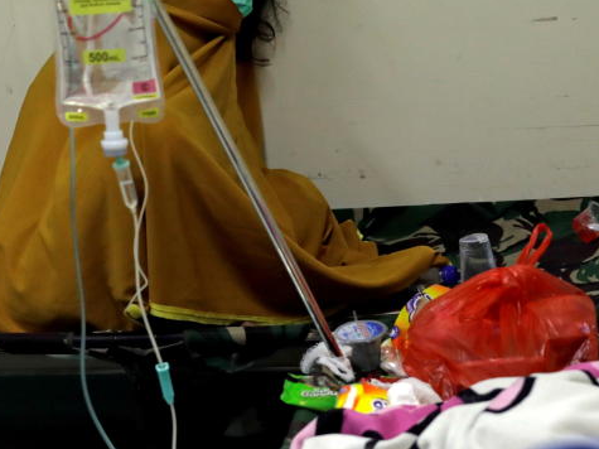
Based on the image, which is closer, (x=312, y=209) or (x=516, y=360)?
(x=516, y=360)

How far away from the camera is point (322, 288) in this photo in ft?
7.96

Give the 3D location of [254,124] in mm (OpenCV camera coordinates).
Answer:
(-108, -238, 2825)

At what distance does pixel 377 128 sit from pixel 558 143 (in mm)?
427

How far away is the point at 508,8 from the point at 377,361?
105 cm

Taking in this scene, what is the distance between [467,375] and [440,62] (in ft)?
3.54

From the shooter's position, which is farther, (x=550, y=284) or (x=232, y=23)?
(x=232, y=23)

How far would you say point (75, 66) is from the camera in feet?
5.74

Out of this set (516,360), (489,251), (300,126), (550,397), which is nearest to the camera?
(550,397)

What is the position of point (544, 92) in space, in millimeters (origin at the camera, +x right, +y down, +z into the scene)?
(572, -309, 2794)

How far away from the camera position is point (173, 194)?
233 cm

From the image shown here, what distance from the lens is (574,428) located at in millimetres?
1453

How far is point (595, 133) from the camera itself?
2.81 m

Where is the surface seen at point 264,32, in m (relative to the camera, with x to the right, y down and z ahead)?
(-0.08, -0.45, 2.78)

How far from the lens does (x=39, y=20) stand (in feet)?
9.27

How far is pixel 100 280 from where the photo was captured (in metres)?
2.35

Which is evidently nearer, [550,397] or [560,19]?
[550,397]

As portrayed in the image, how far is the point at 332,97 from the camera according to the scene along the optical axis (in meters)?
2.84

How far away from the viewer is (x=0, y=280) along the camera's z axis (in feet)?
7.98

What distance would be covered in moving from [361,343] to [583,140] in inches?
40.6

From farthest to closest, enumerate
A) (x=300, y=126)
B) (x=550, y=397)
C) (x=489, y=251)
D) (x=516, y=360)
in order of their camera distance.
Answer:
(x=300, y=126) > (x=489, y=251) > (x=516, y=360) > (x=550, y=397)

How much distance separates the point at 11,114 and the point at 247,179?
1242mm

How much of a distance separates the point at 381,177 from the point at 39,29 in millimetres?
893
